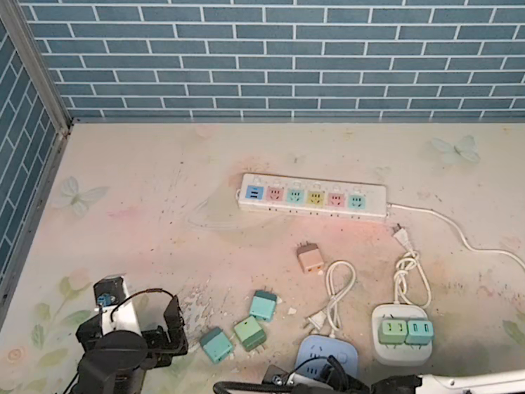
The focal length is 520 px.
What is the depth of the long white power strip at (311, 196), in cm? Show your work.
Endpoints: (236, 191), (386, 202)
True size ≈ 31.0 cm
Size in the image = sqrt((386 - 236)^2 + (202 - 191)^2) = 150 px
Distance = focal length * true size / size in the image = 520 * 31.0 / 150 = 107.5 cm
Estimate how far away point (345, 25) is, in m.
1.072
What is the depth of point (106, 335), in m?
0.593
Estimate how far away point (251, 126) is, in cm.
123.2
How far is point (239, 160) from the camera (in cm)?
116.1
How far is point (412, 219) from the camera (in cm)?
105.7
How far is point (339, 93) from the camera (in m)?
1.214
